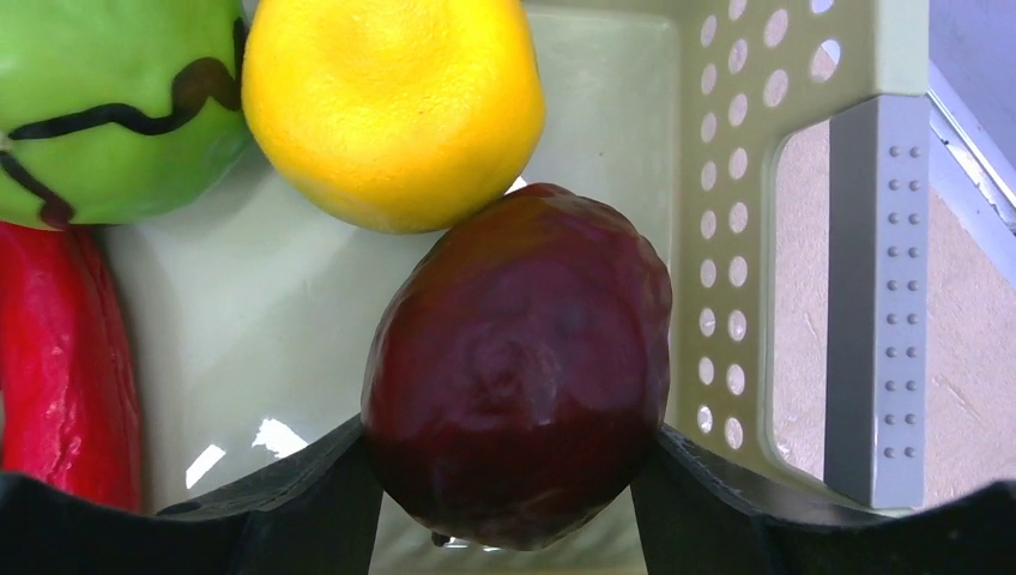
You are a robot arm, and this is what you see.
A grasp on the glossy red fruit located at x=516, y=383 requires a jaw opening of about 2.4 in.
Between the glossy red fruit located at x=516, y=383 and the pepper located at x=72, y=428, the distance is 4.7 in.
